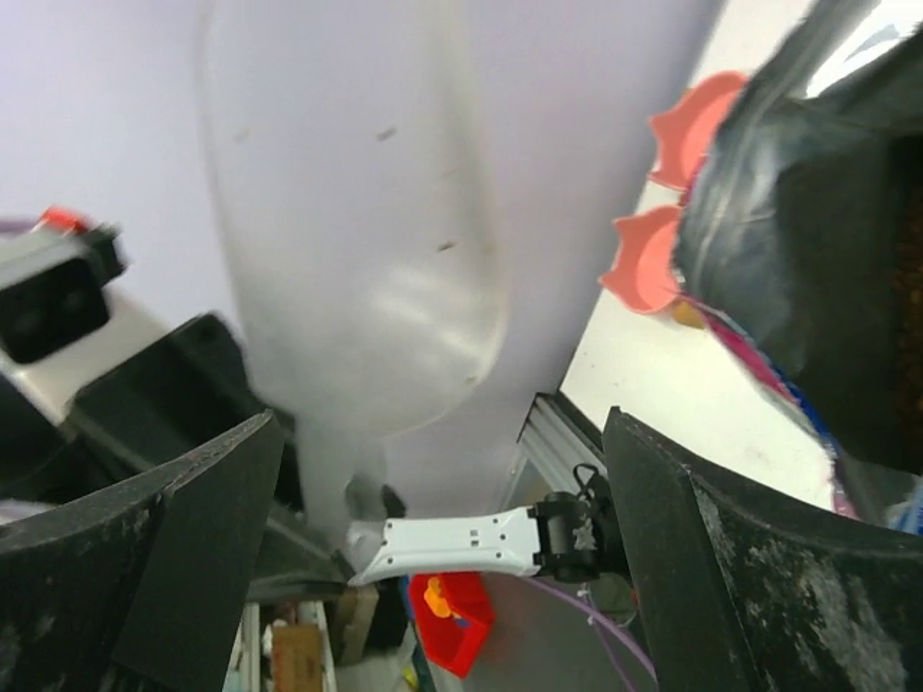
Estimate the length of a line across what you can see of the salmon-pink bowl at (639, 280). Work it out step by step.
Physical span ≈ 11.6 cm
Edges: (639, 312), (640, 215)
Span in pixels = √((640 − 639)² + (312 − 215)²) = 97 px
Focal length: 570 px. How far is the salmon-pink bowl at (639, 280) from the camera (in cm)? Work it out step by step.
Depth = focal length × physical span / span in pixels = 570 × 11.6 / 97 = 68.2 cm
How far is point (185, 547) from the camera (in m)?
0.10
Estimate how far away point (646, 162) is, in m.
0.80
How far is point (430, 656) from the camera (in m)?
0.96
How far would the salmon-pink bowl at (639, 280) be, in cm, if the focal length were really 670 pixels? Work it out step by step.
Depth = focal length × physical span / span in pixels = 670 × 11.6 / 97 = 80.1 cm
